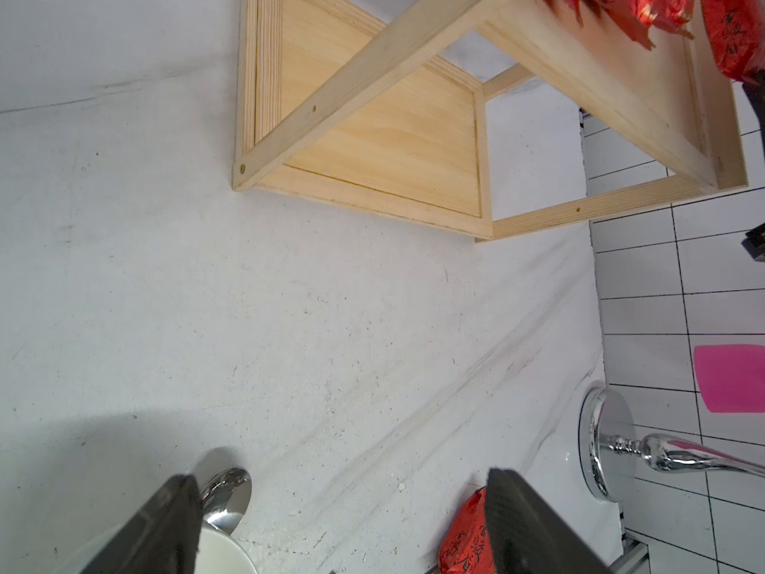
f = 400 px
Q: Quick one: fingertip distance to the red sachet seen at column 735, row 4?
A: Estimated at 12.4 inches.
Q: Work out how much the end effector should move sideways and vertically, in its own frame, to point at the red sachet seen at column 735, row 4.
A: Go 8.8 inches right and 4.3 inches up.
